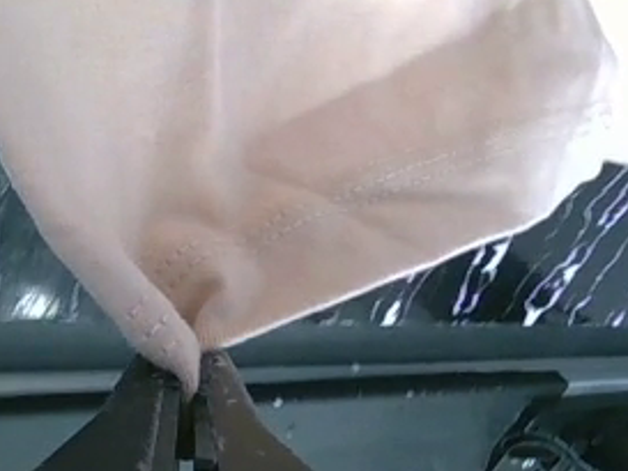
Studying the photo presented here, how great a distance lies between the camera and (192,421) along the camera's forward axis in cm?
10.9

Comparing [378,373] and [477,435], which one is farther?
[477,435]

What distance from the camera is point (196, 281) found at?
0.150 m

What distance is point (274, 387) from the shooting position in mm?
387

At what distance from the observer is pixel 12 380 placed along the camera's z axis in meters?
0.297

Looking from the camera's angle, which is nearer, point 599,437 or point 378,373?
point 378,373

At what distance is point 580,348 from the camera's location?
0.527 m

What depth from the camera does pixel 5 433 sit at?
0.306 meters

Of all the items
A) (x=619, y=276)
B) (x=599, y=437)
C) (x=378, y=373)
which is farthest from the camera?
(x=599, y=437)

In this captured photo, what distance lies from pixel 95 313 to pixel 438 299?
17.0 cm

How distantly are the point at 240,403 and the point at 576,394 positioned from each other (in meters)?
0.477

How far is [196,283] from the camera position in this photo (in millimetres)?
150

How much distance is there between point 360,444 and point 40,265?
228 mm

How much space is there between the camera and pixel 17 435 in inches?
12.19

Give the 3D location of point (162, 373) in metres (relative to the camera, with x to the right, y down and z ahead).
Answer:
(-0.021, 0.019, 0.125)

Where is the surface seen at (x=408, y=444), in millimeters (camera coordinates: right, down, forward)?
(48, 109, 477)

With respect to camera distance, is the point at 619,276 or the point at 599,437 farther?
the point at 599,437

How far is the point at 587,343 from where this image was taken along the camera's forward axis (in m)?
0.528

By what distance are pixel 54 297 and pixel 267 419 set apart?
0.139m

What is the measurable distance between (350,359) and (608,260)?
15.6 centimetres

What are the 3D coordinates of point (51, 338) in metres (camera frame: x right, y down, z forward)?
(-0.088, 0.035, 0.294)

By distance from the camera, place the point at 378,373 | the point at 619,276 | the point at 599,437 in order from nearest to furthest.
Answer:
1. the point at 378,373
2. the point at 619,276
3. the point at 599,437

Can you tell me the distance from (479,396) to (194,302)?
36.2 centimetres
